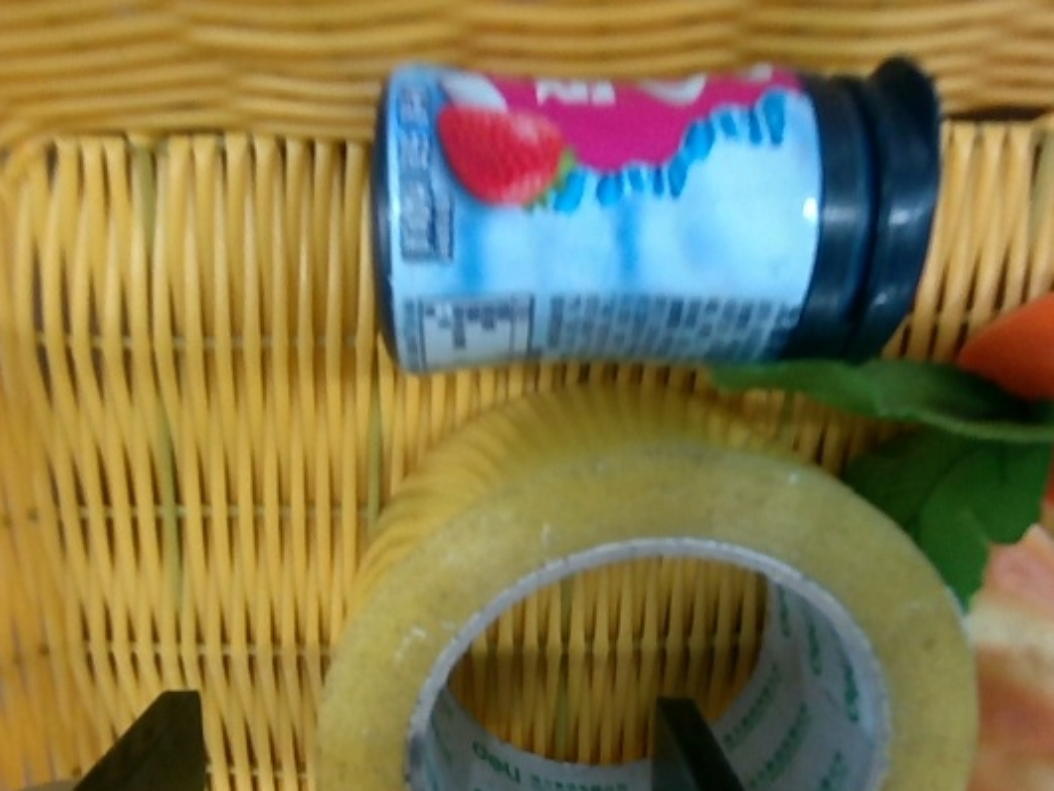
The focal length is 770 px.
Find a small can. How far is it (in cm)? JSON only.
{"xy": [641, 211], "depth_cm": 10.9}
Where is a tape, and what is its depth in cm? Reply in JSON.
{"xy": [641, 613], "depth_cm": 17.8}
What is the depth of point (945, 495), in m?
0.144
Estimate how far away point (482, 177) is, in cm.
10.9
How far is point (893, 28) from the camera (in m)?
0.122
